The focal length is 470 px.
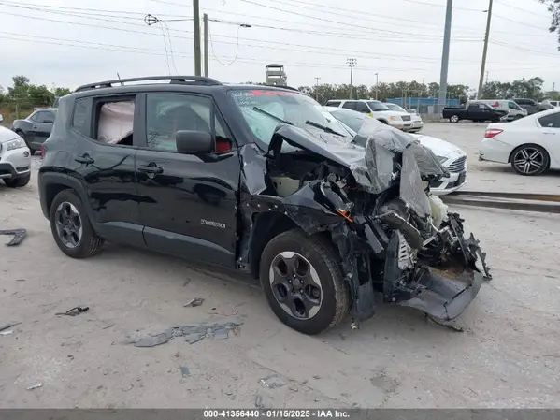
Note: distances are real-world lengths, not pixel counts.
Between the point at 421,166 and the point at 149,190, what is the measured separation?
7.83 ft

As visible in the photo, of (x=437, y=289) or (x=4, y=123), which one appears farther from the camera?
(x=4, y=123)

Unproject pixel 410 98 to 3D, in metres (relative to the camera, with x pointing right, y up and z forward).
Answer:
(12.15, 10.33, 43.86)

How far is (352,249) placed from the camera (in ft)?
10.4

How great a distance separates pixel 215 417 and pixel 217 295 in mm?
1663

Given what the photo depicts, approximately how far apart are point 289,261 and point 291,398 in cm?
97

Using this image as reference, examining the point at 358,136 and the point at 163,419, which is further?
the point at 358,136

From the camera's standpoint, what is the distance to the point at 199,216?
396cm

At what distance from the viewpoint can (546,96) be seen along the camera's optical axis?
68.9 meters

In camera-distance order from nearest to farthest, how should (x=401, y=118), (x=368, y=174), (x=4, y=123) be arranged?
(x=368, y=174) < (x=401, y=118) < (x=4, y=123)

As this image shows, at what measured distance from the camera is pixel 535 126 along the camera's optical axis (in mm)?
10310

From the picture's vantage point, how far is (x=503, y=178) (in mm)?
10310

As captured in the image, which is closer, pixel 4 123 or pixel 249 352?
pixel 249 352

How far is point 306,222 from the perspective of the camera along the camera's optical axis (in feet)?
10.6

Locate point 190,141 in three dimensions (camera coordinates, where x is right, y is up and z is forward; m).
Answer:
(-0.68, 0.52, 3.59)

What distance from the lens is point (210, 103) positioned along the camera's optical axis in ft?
13.0

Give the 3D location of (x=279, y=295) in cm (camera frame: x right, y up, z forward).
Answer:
(-1, -65, 363)

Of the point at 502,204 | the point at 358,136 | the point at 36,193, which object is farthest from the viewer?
the point at 36,193

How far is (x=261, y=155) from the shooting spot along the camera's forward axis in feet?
11.9

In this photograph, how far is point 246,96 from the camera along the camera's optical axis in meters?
4.09

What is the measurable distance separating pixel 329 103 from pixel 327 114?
705 inches

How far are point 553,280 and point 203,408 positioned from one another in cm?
359

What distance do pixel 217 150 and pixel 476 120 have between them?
1364 inches
